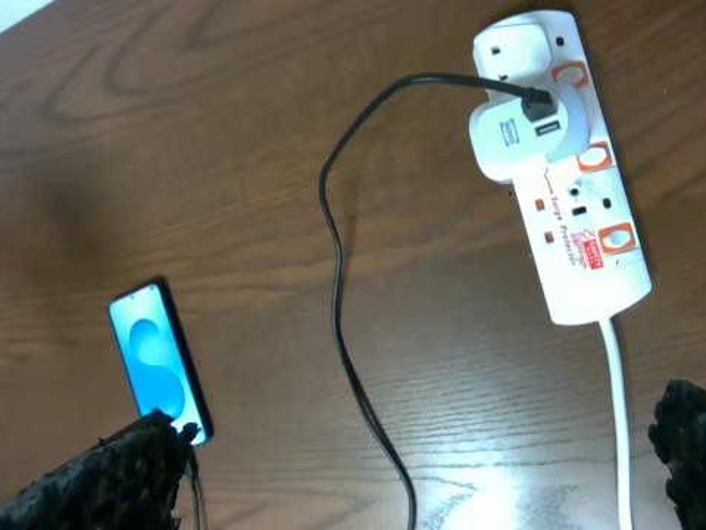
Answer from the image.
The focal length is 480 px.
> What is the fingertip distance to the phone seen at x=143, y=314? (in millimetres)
The gap from the gripper tips to the phone seen at x=143, y=314 is around 435 millimetres.
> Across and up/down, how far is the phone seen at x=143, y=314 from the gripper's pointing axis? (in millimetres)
Aligning the claw with the phone seen at x=143, y=314 in the end effector's frame takes 247 millimetres to the left and 162 millimetres down.
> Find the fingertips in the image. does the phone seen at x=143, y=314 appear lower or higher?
In the image, the phone seen at x=143, y=314 appears higher than the fingertips.
